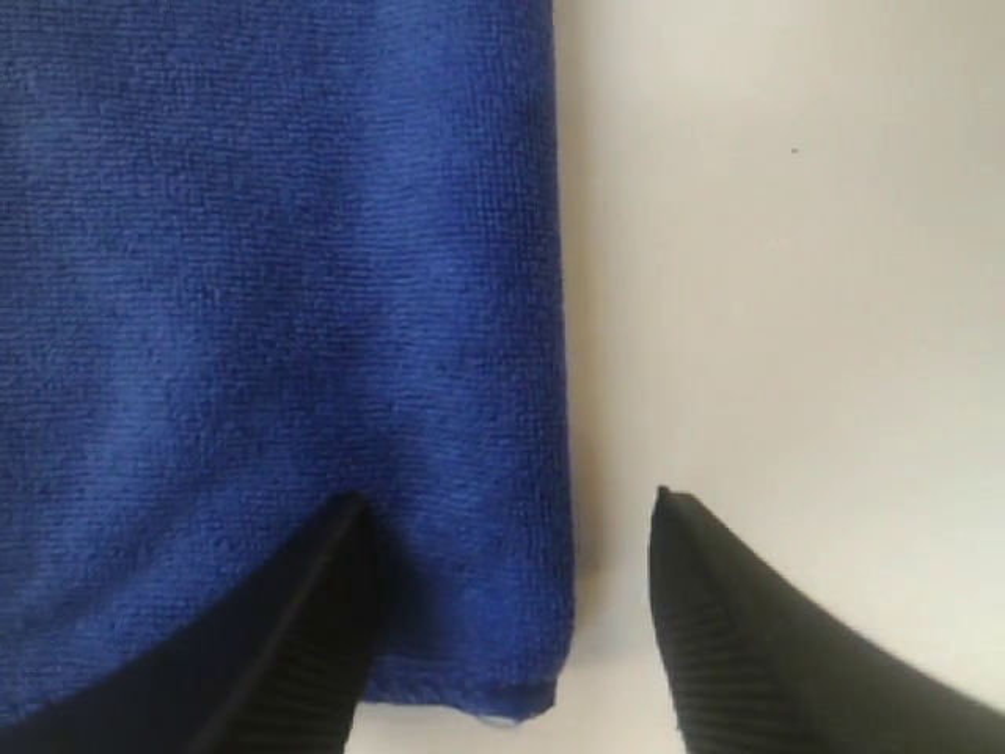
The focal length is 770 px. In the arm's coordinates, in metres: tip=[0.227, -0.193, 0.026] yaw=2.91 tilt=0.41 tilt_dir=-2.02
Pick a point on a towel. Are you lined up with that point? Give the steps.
Towel: at (280, 275)
Going straight down, the gripper lands at: (510, 548)
Gap right in the picture: about -0.037 m
Gap up in the picture: about 0.043 m
Picture right, in the arm's axes = (cos(yaw), sin(yaw)) = (cos(2.91), sin(2.91)) = (-0.973, 0.230)
Picture up, in the arm's axes = (-sin(yaw), cos(yaw)) = (-0.230, -0.973)
Move = gap right * picture right + gap up * picture up = -0.037 * (-0.973, 0.230) + 0.043 * (-0.230, -0.973) = (0.026, -0.050) m
Goal = tip + move = (0.227, -0.193) + (0.026, -0.050) = (0.253, -0.243) m
Length of the move = sqrt(0.026^2 + (-0.050)^2) = 0.056 m
Lined up (within 0.02 m)? 0.056 >= 0.02, so no
